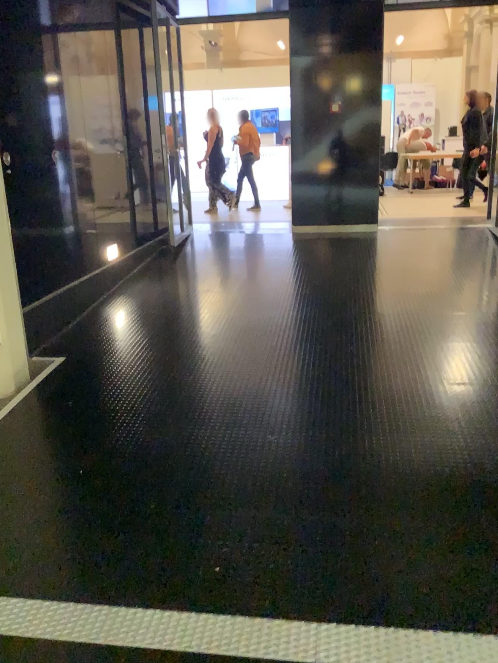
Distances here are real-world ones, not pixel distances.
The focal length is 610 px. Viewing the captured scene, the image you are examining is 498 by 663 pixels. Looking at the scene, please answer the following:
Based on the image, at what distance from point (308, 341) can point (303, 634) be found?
98.1 inches

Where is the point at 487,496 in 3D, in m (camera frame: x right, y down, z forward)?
(0.98, 0.68, 2.53)

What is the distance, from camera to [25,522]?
2508 millimetres

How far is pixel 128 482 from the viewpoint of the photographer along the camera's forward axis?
2.75 m

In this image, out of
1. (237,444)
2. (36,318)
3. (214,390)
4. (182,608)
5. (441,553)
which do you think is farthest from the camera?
(36,318)

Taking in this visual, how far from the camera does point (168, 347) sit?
14.0ft

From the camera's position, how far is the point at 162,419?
3.29 m

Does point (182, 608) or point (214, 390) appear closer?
point (182, 608)

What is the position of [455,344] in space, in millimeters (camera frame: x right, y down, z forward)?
(1387, 87, 4089)

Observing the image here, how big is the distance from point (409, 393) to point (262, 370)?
35.7 inches

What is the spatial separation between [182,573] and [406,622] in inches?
30.6

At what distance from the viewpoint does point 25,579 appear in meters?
2.20

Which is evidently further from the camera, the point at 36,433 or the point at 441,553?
the point at 36,433

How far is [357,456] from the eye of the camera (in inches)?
113

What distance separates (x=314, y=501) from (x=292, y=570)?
0.41m

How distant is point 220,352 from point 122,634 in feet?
7.63

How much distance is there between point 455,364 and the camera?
379 centimetres

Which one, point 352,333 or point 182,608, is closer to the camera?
point 182,608

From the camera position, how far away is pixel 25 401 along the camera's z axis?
11.5 feet

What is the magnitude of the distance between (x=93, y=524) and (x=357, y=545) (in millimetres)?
1047

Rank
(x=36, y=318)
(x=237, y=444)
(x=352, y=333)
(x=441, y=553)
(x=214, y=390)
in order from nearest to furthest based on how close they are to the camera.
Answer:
(x=441, y=553)
(x=237, y=444)
(x=214, y=390)
(x=352, y=333)
(x=36, y=318)

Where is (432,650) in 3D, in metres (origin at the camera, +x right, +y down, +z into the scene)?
(0.55, 0.95, 1.84)

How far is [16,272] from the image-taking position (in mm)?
4739
